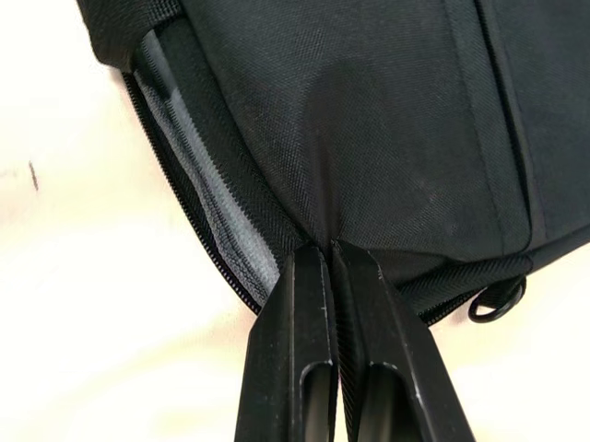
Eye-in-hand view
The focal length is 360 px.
[request] How far away from the viewer does point <313, 49> sit? [cm] Return JSON.
[reply] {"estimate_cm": 9.7}
[request] Depth reading at point <344, 267>? [cm] Return JSON.
[reply] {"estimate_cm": 7.8}
[request] What's the camera depth reading for point <508, 239>? [cm] Return JSON.
[reply] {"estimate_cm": 12.8}
